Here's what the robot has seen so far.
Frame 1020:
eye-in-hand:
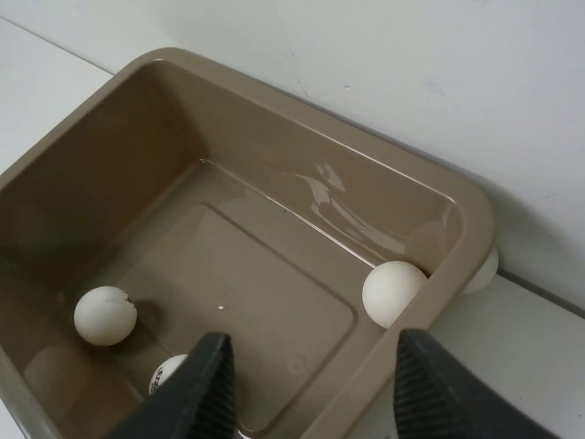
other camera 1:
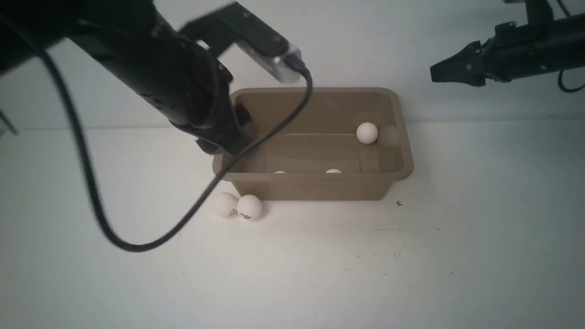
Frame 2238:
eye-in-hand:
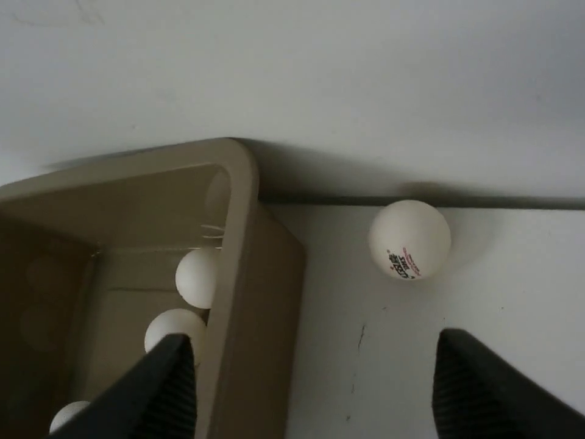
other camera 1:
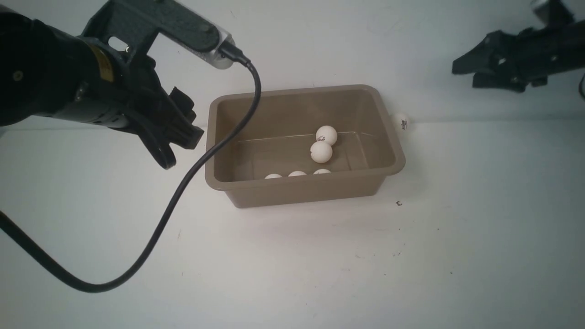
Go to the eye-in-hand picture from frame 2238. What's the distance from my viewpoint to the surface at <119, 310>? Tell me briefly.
Maybe 0.440m.
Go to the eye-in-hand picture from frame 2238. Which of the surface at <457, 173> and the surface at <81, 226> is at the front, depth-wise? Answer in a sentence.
The surface at <457, 173> is closest.
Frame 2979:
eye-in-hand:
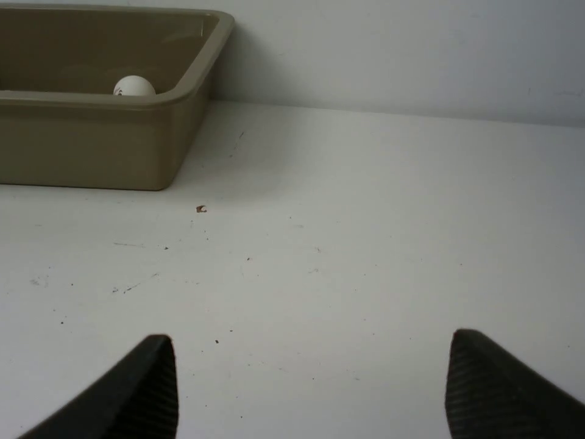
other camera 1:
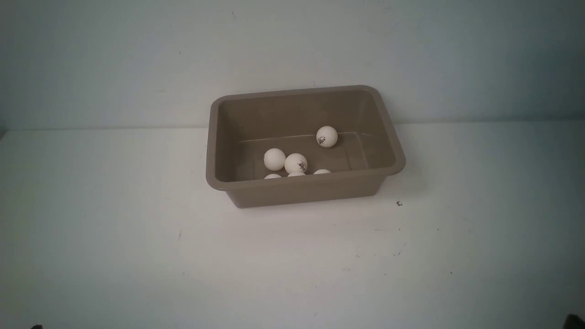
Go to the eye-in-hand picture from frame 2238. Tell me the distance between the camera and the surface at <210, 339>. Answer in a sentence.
That's 0.243m.
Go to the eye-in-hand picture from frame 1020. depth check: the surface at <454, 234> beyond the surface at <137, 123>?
no
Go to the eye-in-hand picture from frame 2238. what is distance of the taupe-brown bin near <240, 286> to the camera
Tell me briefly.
0.245m, roughly.
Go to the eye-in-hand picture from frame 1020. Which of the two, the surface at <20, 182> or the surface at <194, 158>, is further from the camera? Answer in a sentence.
The surface at <194, 158> is more distant.
